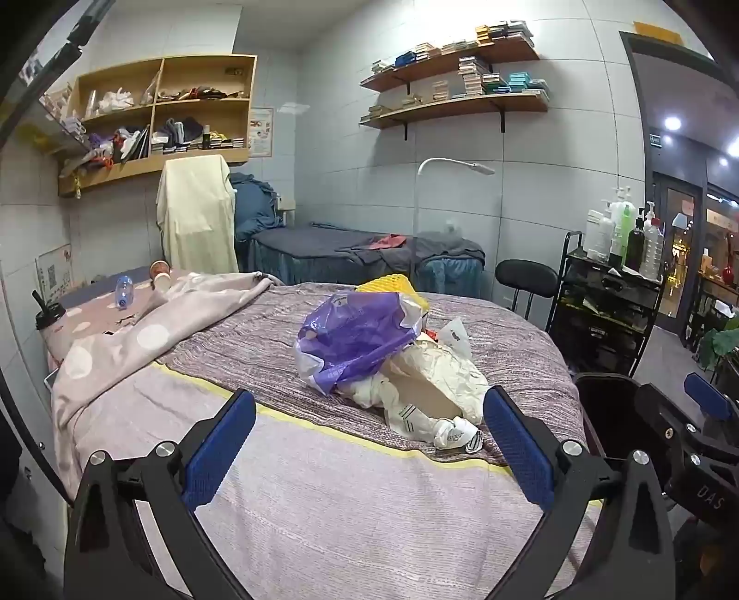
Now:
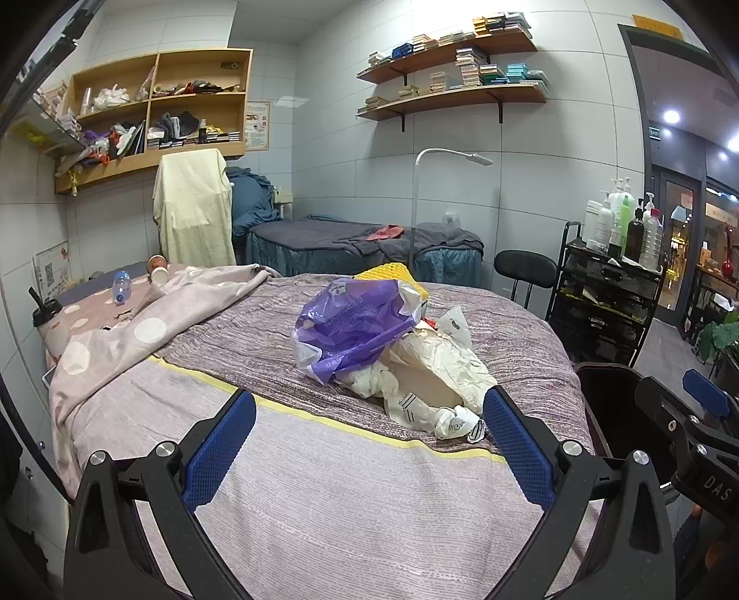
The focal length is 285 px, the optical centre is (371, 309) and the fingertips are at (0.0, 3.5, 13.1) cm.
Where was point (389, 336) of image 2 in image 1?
[390, 348]
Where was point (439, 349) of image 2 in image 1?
[439, 361]
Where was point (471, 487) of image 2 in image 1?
[468, 496]
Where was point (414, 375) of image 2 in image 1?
[414, 387]
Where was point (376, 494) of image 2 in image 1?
[375, 501]
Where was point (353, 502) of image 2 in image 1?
[353, 510]
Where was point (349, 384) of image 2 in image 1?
[350, 394]
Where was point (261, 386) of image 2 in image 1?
[263, 395]
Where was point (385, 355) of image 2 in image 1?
[386, 366]
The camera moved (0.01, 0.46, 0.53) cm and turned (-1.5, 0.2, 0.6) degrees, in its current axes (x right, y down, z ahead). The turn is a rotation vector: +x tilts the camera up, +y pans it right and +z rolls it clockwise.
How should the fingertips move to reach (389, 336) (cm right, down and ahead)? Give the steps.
Match in image 1: (390, 348)
Lens distortion: small
Corrected for the turn = (390, 348) rotated by (1.5, -0.2, -0.6) degrees = (389, 340)
Parallax in y = 340 - 336 = 4 px, too small to triangulate
Estimated depth ≈ 29.0 cm
Right of the camera = (x - centre x) * depth / focal length = (389 - 371) * 29.0 / 285 = 1.8 cm
Down from the camera = (y - centre y) * depth / focal length = (336 - 309) * 29.0 / 285 = 2.7 cm
Offset = (right, down, depth) - fingertips = (1.8, 2.7, 29.0) - (0.0, 3.5, 13.1) = (1.8, -0.8, 15.9) cm
Between the fingers? no
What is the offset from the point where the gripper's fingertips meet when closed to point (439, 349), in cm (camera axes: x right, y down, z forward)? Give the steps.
Match in image 1: (439, 361)
Lens distortion: small
Corrected for the turn = (439, 361) rotated by (1.5, -0.2, -0.6) degrees = (438, 353)
Parallax in y = 353 - 349 = 4 px, too small to triangulate
Estimated depth ≈ 30.3 cm
Right of the camera ≈ 7.5 cm
Down from the camera ≈ 4.3 cm
Offset = (right, down, depth) - fingertips = (7.5, 4.3, 30.3) - (0.0, 3.5, 13.1) = (7.5, 0.8, 17.2) cm
Between the fingers? no
